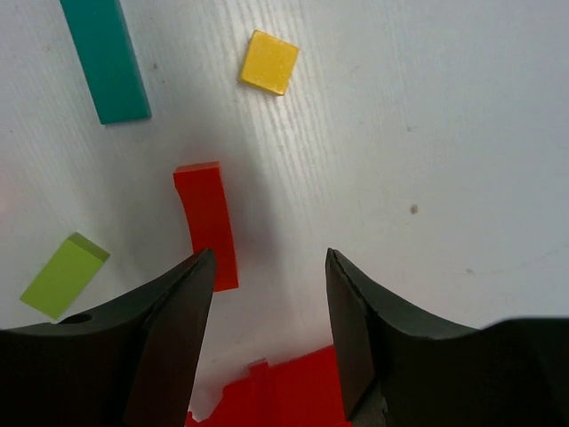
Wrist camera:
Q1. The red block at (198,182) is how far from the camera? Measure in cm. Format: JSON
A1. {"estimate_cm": 19.4}

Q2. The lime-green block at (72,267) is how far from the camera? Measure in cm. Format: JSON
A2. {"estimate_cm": 20.6}

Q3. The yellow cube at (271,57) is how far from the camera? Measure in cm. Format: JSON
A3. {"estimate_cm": 17.8}

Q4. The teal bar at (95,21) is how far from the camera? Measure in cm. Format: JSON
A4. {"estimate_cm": 17.0}

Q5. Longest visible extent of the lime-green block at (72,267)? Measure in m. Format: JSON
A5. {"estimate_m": 0.052}

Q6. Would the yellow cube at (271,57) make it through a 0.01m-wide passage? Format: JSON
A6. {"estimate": false}

